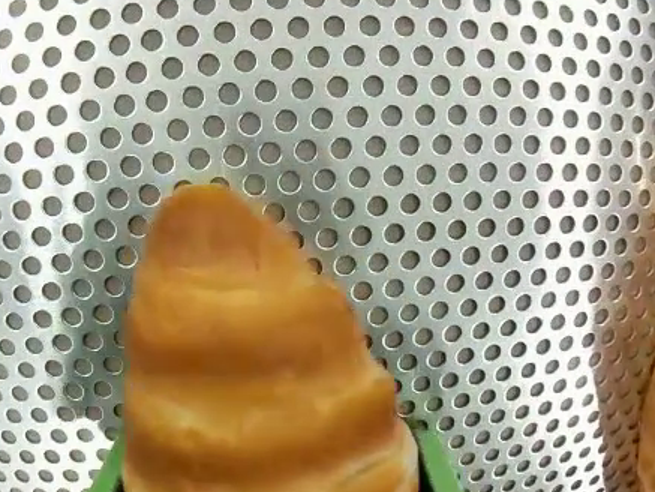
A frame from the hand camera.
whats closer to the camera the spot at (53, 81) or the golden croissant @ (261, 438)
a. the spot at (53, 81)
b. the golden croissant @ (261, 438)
b. the golden croissant @ (261, 438)

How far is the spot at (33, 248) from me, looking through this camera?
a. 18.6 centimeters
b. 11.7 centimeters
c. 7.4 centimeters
b. 11.7 centimeters

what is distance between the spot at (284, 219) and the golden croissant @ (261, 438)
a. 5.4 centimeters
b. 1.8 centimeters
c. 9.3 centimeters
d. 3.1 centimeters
a. 5.4 centimeters

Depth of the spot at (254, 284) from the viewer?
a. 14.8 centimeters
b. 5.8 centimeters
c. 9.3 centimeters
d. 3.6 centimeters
c. 9.3 centimeters

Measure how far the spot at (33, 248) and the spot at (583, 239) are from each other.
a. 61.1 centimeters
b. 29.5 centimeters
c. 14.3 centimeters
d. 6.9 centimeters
c. 14.3 centimeters

